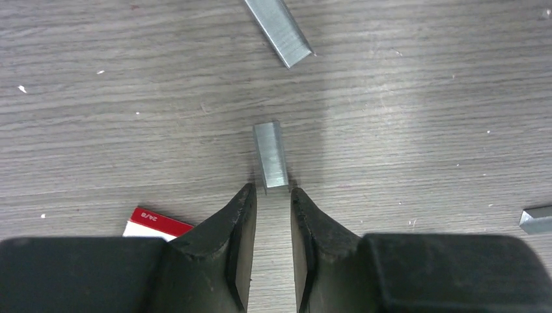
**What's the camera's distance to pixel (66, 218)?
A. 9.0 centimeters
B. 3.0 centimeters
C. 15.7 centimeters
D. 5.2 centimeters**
C

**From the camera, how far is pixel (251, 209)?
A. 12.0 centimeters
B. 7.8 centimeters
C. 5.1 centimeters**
A

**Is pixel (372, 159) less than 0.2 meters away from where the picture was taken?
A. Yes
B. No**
A

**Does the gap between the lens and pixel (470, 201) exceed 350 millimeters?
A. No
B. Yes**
A

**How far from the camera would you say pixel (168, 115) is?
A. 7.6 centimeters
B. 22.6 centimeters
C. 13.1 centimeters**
C

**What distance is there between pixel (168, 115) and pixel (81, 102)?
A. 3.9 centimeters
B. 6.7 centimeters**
A

